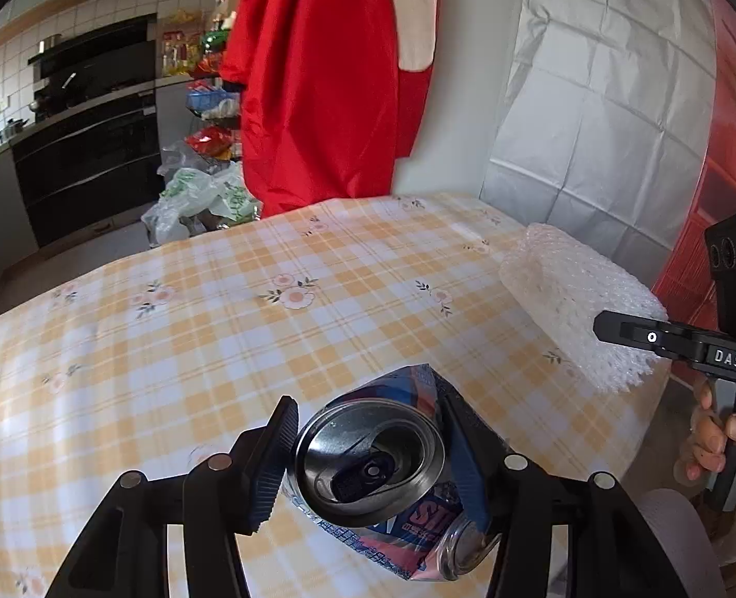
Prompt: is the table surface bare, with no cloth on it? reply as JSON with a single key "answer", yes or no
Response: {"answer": "no"}

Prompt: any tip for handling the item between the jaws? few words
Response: Grip lightly, thin metal dents easily

Prompt: Which is nearer to the camera, would you say: the yellow checked tablecloth at x=213, y=311 or the spot at x=576, y=306? Answer in a sentence.
Response: The spot at x=576, y=306 is closer to the camera.

Prompt: Between the spot at pixel x=282, y=340 and the red garment at x=317, y=88, which is nearer the lens? Answer in a sentence.
Response: The spot at pixel x=282, y=340 is in front.

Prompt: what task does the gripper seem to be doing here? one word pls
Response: Grasping

